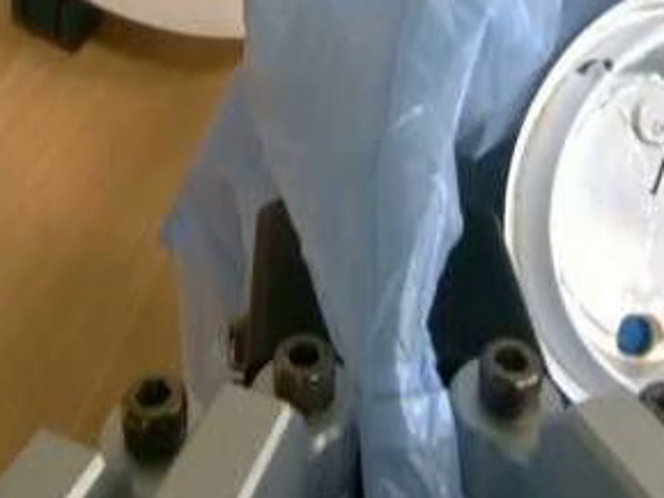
The crinkly light-blue bag at column 400, row 37 lies at roughly 9.9 centimeters from the camera.
The range from the camera to the spot at pixel column 410, row 423 is 9.4 centimeters.
For the spot at pixel column 550, row 131 versus the spot at pixel column 1, row 106, closer to the camera is the spot at pixel column 550, row 131.
Taking the spot at pixel column 389, row 356 as the reference, the spot at pixel column 591, row 125 is farther away by 10.0 centimeters.
When the spot at pixel column 159, row 33 and the spot at pixel column 619, row 313 are compared by distance to the camera, the closer is the spot at pixel column 619, row 313.
Taking depth into account, the spot at pixel column 389, row 356 and the crinkly light-blue bag at column 400, row 37 are 3.2 centimeters apart.
